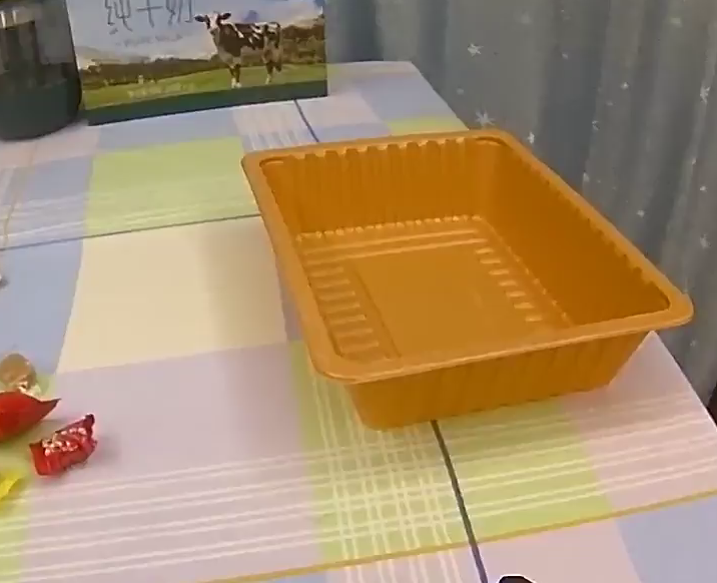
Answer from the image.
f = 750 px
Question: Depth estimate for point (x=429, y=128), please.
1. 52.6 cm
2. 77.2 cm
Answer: 2

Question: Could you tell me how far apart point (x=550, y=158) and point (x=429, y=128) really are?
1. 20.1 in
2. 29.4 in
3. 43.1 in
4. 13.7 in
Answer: 1

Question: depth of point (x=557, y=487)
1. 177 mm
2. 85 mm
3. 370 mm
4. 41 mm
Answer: 3

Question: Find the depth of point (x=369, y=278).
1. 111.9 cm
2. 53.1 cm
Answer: 2

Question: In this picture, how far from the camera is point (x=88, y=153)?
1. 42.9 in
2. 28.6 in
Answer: 2

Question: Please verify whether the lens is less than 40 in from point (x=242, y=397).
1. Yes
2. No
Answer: 1

